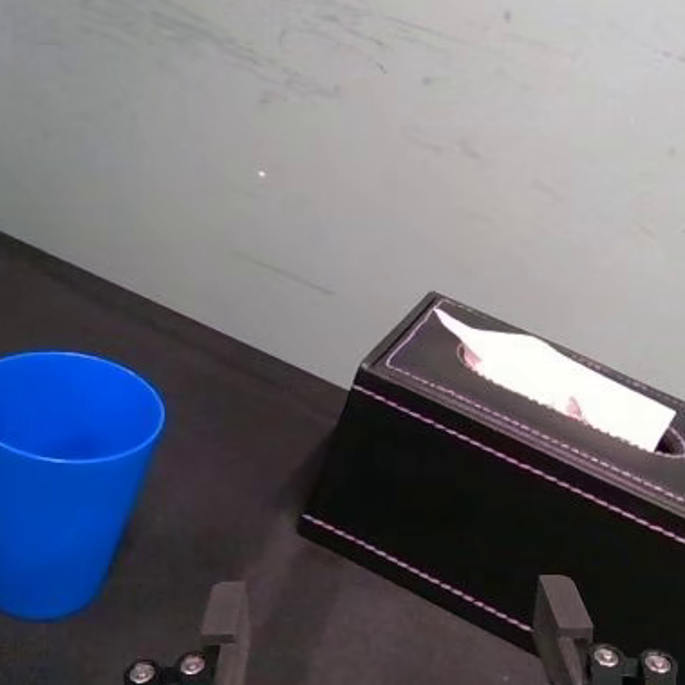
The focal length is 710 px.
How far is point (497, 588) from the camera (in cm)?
31.1
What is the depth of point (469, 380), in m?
0.315
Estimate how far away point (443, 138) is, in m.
0.643
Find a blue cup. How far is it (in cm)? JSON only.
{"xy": [64, 425], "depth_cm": 27.2}
